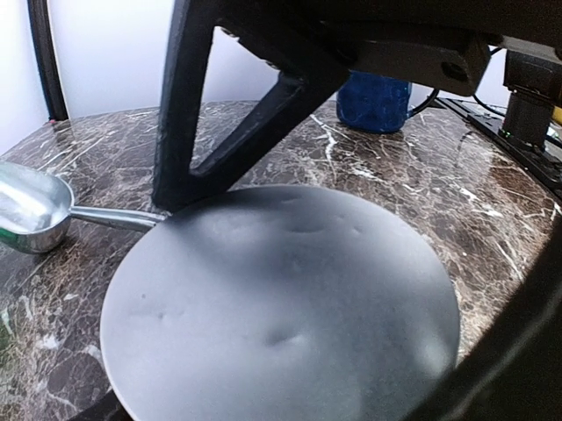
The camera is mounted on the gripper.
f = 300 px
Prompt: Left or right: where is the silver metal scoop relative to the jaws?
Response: left

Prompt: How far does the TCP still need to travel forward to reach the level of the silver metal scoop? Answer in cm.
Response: 8.7

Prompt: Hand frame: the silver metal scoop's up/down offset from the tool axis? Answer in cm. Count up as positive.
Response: 2.2

